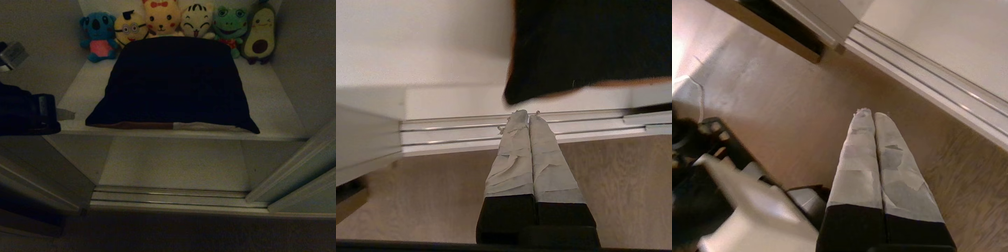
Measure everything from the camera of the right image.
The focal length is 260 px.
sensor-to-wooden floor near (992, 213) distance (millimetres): 685
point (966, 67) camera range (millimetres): 740
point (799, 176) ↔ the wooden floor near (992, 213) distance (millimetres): 692
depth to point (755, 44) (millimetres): 1367
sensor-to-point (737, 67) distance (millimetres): 1418
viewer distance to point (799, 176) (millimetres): 1061
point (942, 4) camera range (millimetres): 798
